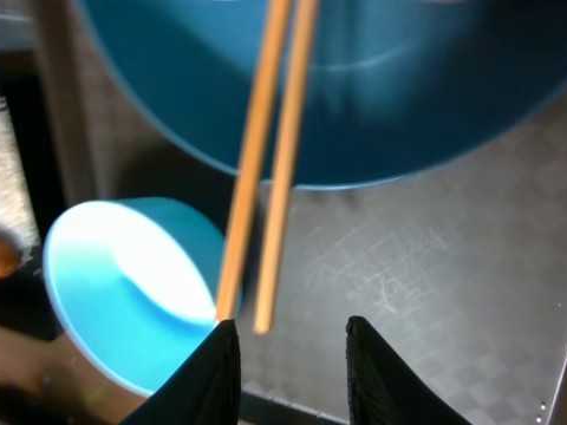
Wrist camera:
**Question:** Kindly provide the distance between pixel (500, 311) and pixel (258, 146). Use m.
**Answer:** 0.14 m

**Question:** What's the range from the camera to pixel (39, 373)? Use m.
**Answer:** 0.37 m

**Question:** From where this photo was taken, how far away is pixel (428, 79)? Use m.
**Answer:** 0.15 m

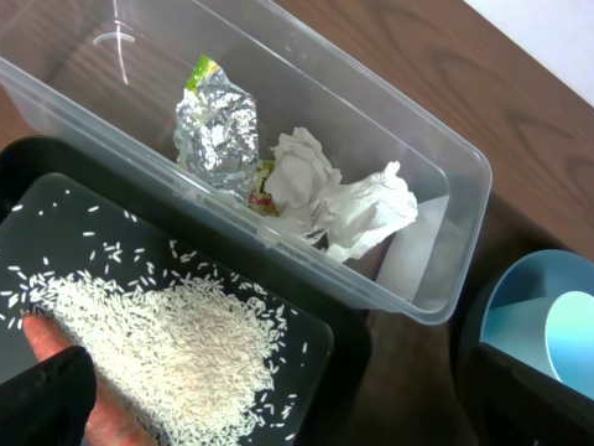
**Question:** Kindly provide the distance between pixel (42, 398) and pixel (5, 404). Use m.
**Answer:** 0.01 m

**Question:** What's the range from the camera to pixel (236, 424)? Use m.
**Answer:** 0.27 m

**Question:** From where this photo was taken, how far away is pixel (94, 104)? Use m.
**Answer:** 0.29 m

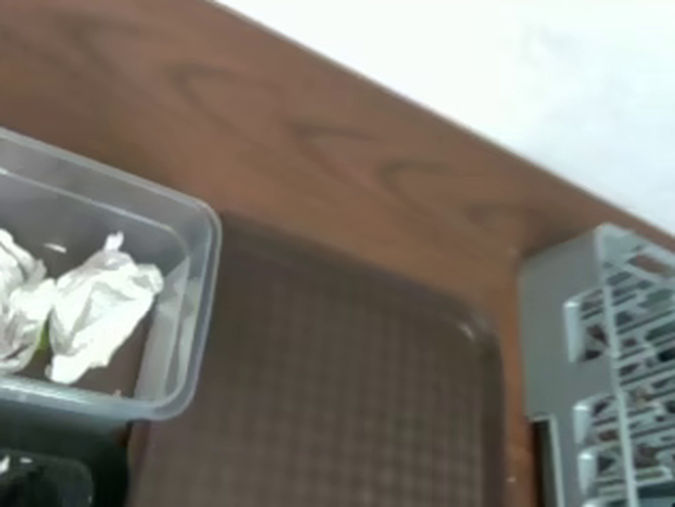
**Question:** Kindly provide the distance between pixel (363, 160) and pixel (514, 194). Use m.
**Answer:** 0.19 m

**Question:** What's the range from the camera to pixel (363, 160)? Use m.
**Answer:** 0.64 m

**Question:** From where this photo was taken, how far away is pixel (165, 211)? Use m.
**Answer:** 0.42 m

